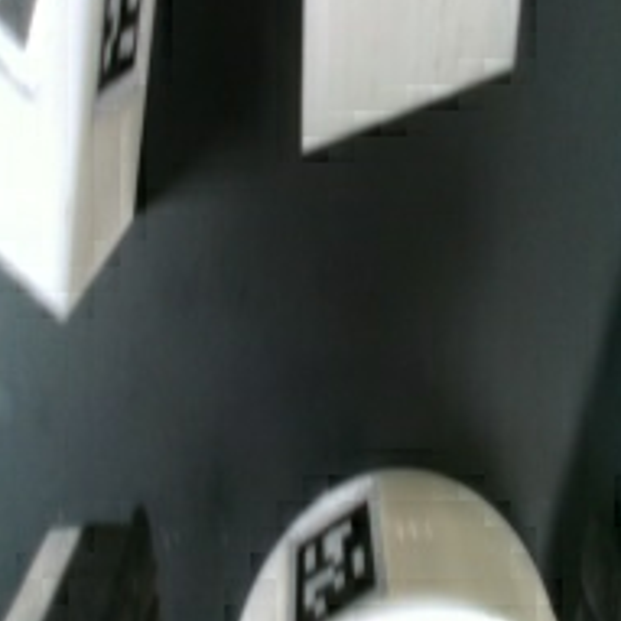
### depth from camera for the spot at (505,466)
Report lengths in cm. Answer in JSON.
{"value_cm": 14.0}

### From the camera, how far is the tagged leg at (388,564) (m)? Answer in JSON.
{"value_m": 0.118}

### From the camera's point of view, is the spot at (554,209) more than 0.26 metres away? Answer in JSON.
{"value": false}

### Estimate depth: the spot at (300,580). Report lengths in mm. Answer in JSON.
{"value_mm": 128}

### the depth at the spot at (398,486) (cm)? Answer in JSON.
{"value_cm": 13.5}

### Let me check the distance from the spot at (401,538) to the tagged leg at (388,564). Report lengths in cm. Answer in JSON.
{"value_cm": 0.7}

